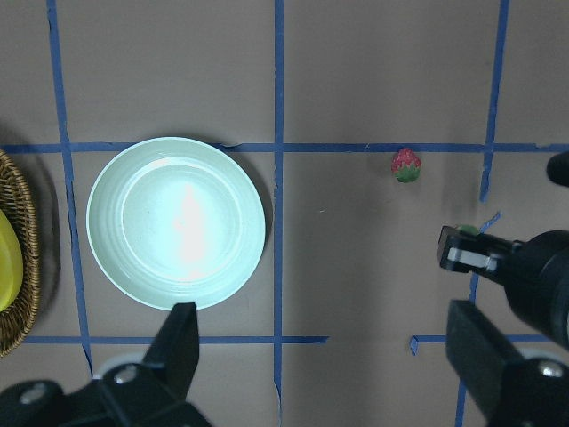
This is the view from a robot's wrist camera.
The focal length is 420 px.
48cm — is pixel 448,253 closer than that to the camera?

yep

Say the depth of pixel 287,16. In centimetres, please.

about 43.5cm

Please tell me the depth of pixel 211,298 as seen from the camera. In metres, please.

about 0.479m

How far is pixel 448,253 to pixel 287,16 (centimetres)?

about 28.8cm

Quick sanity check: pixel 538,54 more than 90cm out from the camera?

nope

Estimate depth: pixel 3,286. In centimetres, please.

about 45.4cm

